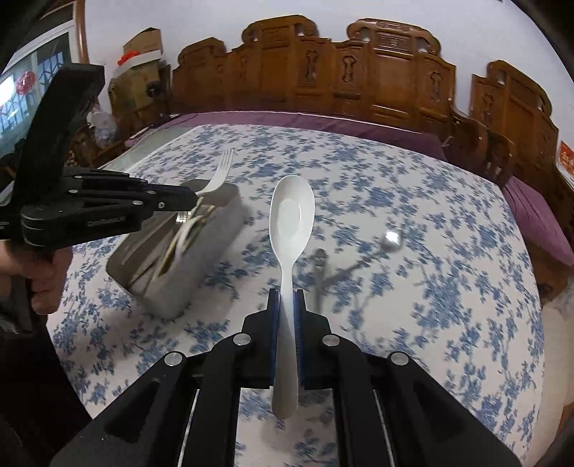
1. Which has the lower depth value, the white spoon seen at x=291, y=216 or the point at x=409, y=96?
white spoon seen at x=291, y=216
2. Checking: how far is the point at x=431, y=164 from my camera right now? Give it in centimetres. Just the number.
45.1
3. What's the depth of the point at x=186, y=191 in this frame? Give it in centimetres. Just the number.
17.1
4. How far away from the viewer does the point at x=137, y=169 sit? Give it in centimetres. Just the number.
54.7
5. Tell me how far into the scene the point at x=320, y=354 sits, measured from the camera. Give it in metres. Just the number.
0.075
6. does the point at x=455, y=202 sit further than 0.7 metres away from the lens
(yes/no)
No
